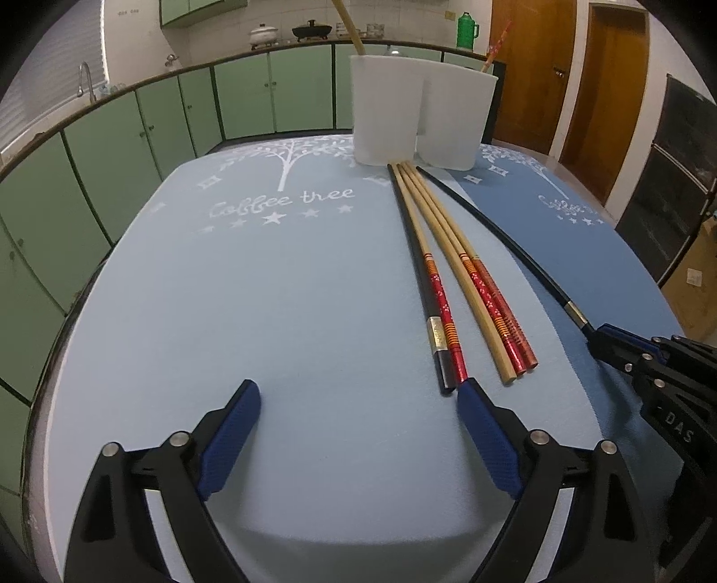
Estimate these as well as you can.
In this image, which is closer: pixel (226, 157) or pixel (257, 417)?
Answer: Pixel (257, 417)
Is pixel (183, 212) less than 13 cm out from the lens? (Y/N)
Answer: N
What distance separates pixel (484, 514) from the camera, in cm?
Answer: 8.1 cm
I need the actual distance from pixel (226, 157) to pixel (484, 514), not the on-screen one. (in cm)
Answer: 41.9 cm
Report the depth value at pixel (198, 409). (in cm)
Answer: 10.9 cm
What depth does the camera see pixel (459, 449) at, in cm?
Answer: 10.1 cm
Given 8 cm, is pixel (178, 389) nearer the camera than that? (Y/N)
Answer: N
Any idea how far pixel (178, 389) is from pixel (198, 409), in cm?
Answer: 1.7 cm
